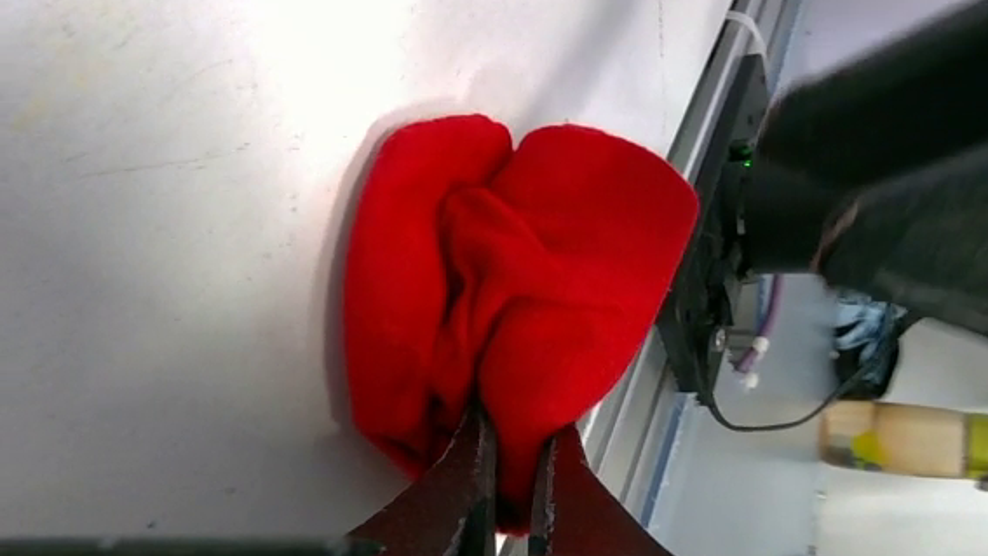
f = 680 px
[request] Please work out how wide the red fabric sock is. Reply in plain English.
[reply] I'd put it at 2.3 inches.
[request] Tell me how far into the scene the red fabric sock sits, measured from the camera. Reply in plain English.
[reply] It's 5.1 inches away.
